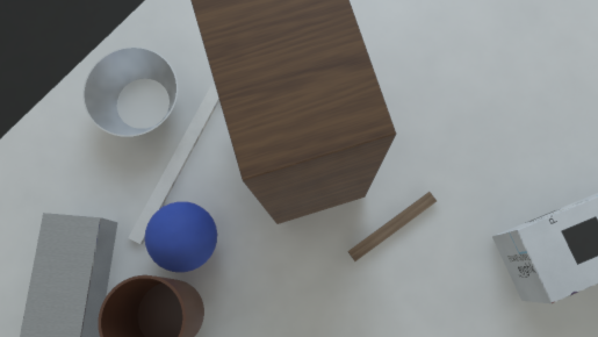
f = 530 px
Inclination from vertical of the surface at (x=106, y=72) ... 25 degrees
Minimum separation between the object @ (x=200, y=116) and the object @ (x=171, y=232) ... 1.6 centimetres
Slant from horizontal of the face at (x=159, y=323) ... 0 degrees
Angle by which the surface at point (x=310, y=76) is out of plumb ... 90 degrees
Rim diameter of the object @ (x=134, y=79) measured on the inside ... 9.1 centimetres
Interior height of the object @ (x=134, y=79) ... 3.8 centimetres
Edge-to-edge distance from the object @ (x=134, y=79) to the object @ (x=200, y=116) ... 2.4 centimetres
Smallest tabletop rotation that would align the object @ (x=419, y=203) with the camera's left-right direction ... 35 degrees
